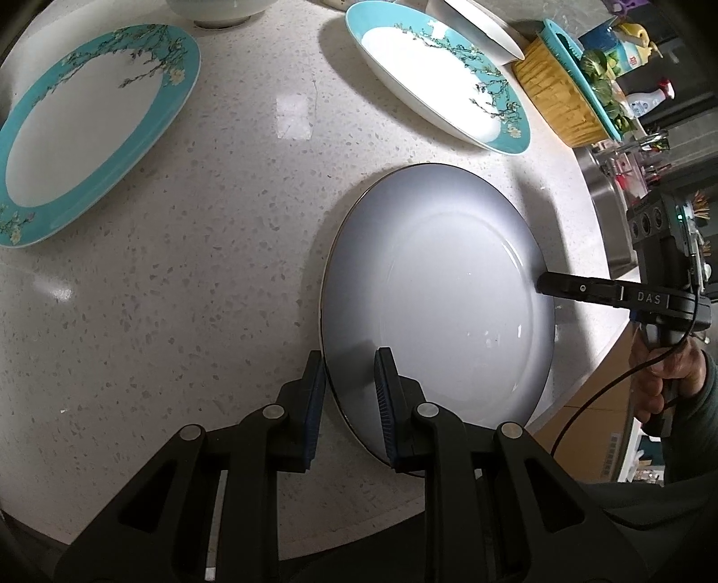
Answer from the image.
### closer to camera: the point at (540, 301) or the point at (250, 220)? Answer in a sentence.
The closer one is the point at (250, 220).

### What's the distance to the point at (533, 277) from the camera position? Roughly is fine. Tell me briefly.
Close to 205mm.

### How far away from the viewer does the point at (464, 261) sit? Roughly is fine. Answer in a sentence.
It's roughly 173mm from the lens.

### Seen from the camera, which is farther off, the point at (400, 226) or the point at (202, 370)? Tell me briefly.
Looks like the point at (400, 226).

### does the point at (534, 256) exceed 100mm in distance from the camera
yes

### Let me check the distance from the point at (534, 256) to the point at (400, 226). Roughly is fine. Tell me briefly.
Somewhere around 143mm.

